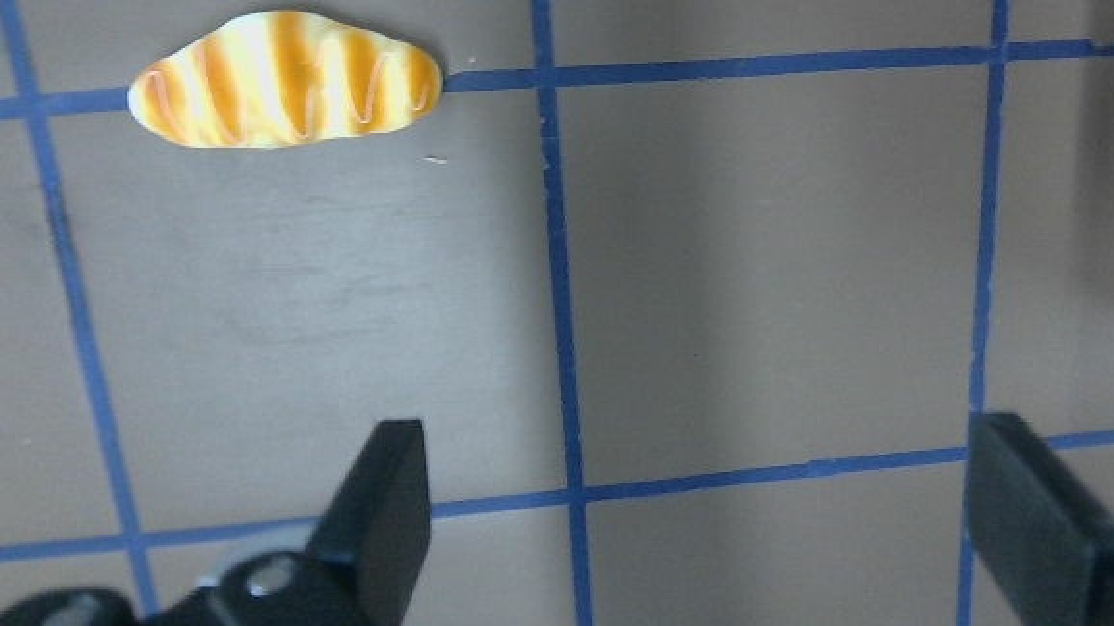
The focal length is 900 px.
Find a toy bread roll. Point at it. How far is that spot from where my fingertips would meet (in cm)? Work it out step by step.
Where the fingertips would meet: at (697, 431), depth ≈ 15.9 cm
Toy bread roll: at (280, 79), depth ≈ 41.9 cm
Forward = object depth - fingertip depth = 41.9 - 15.9 = 26.0 cm
Right of the fingertips ≈ -17.5 cm
Down from the fingertips ≈ -10.0 cm
Distance = sqrt(forward^2 + right^2 + down^2) = sqrt(26.0^2 + (-17.5)^2 + (-10.0)^2) = 32.9 cm
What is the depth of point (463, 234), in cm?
47.4
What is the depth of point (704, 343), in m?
0.511
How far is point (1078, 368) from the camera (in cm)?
55.2
